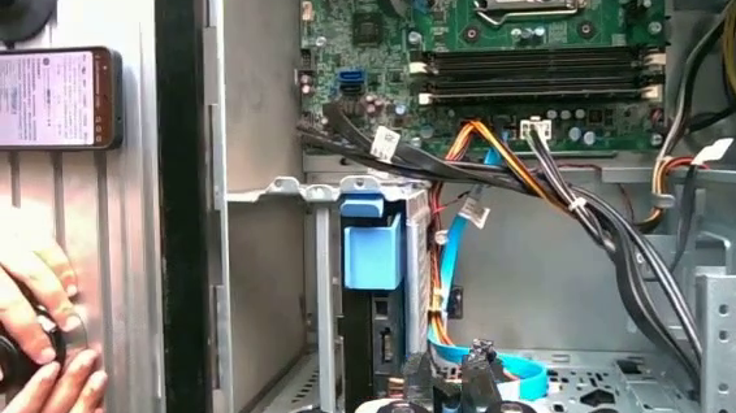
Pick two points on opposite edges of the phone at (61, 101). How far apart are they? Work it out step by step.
Actual span ≈ 7.9 cm
Edges: (61, 48), (61, 150)
Span in pixels = 150 − 48 = 102 px
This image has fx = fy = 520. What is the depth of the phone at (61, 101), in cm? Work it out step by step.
Distance = focal length × actual span / span in pixels = 520 × 7.9 / 102 = 40.3 cm
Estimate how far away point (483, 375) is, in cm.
14.2
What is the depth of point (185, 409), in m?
0.211
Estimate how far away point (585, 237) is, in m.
0.359
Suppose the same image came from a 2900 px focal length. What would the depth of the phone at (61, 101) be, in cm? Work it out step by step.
Distance = focal length × actual span / span in pixels = 2900 × 7.9 / 102 = 224.6 cm
